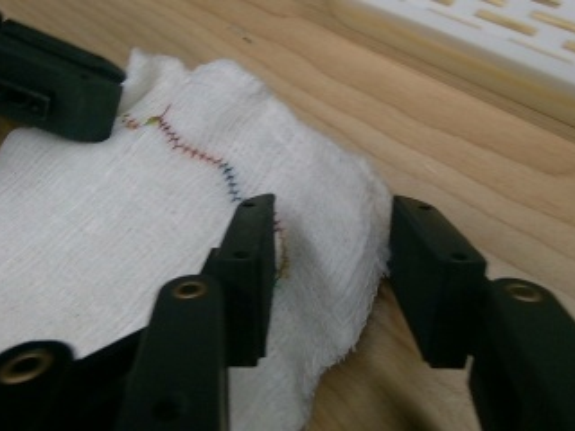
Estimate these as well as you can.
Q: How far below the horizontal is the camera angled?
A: 60 deg.
